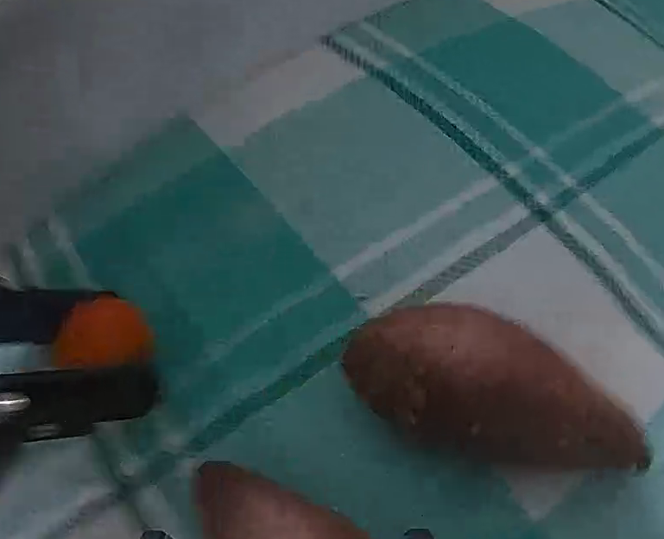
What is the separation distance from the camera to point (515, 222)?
181mm

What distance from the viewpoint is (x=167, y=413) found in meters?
0.150

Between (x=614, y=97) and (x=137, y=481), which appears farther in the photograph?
(x=614, y=97)

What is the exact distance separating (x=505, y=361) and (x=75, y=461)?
130 mm

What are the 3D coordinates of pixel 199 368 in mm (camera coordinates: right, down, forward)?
(-40, 30, 157)

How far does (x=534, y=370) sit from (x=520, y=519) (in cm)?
4.4

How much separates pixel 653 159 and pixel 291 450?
193 mm

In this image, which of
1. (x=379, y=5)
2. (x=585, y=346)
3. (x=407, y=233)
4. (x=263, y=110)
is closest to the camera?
(x=585, y=346)

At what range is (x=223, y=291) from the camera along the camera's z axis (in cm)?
17.0

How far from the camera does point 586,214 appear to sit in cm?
18.3

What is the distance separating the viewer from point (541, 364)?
12.3cm

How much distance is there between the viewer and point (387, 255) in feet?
0.573

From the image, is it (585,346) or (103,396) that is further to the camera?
(585,346)

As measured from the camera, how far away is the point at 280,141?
205 mm

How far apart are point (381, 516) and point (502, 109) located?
0.169m

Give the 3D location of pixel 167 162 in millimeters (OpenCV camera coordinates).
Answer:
(-63, -45, 202)

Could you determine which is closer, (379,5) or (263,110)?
(263,110)

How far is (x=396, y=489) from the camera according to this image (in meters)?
0.135

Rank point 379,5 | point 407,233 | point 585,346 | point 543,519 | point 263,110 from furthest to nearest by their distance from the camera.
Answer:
point 379,5
point 263,110
point 407,233
point 585,346
point 543,519

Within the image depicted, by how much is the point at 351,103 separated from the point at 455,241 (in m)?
0.077

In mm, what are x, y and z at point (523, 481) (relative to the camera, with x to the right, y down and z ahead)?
(55, 56, 134)

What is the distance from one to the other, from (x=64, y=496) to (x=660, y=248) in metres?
0.226

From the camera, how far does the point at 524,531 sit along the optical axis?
4.99 inches
